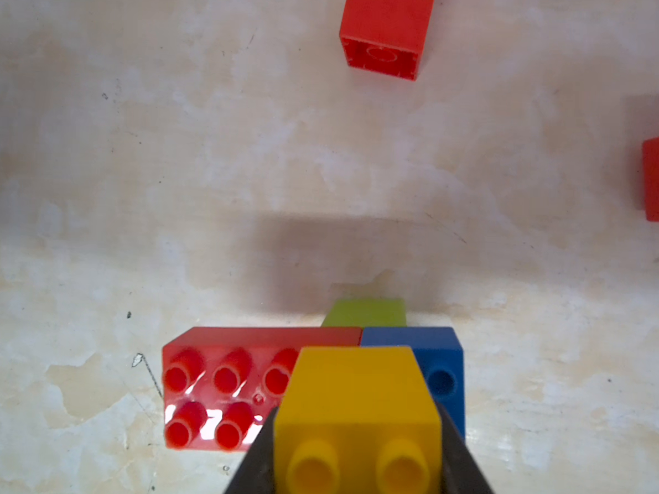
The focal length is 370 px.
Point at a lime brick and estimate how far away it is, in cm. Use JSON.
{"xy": [367, 312], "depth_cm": 15.8}
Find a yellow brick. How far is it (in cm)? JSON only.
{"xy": [358, 470], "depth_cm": 7.0}
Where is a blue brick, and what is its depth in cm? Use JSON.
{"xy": [441, 373], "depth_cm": 11.2}
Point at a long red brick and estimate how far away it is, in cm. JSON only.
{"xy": [214, 390], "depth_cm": 11.7}
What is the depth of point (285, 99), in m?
0.173
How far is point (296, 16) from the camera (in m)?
0.172
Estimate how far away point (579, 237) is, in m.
0.163
